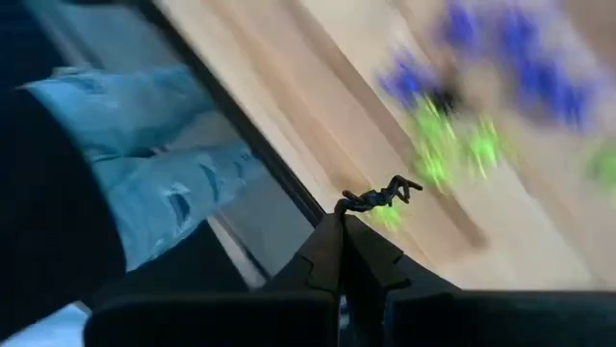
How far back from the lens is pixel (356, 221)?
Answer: Its depth is about 9.9 centimetres.
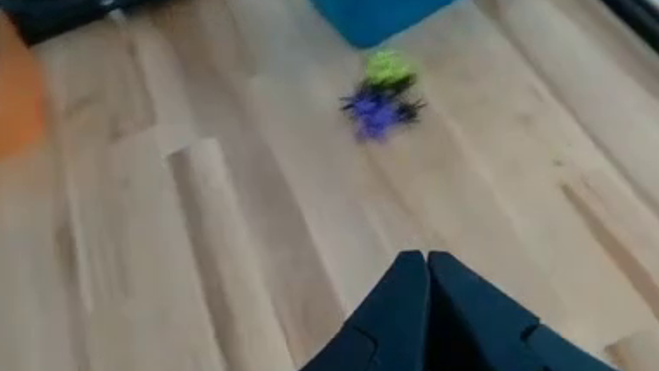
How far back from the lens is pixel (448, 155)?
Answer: Its depth is about 43.4 centimetres.
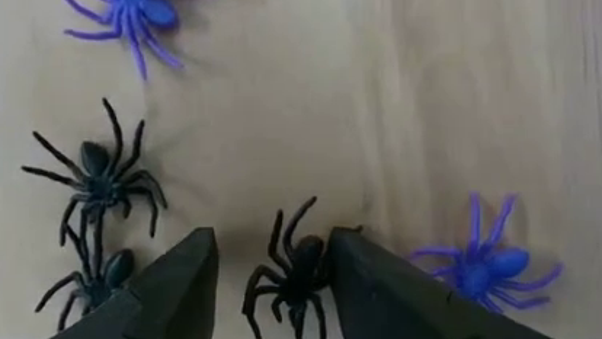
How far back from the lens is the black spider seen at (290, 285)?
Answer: Its depth is about 9.7 centimetres.
